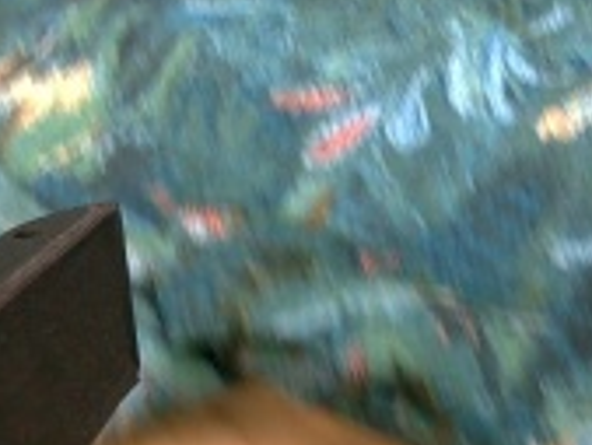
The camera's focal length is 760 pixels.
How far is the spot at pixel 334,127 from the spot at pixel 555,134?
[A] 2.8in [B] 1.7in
[B] 1.7in
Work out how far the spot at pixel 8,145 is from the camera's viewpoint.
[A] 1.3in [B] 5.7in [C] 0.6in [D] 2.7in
[B] 5.7in
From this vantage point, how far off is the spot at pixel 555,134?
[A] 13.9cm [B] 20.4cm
[A] 13.9cm
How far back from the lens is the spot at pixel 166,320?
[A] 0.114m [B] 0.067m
[A] 0.114m
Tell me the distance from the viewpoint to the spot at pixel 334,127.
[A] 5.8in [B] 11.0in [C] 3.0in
[A] 5.8in
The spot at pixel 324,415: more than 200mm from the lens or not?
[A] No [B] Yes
[A] No
